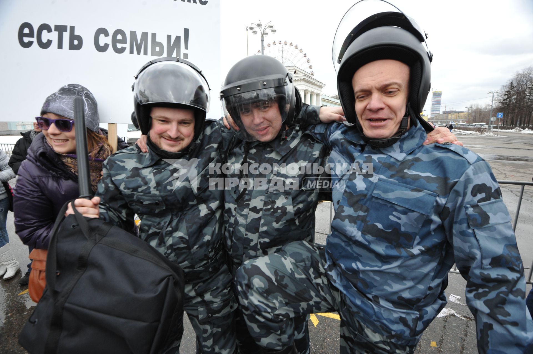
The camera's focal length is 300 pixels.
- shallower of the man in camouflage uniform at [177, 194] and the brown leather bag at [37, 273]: The man in camouflage uniform.
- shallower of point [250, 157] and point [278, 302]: Point [278, 302].
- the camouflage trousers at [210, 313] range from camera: 1.21 m.
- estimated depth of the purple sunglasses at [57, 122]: 1.30 m.
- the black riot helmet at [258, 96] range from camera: 1.23 m.
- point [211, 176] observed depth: 1.21 m.
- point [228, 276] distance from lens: 1.27 m.
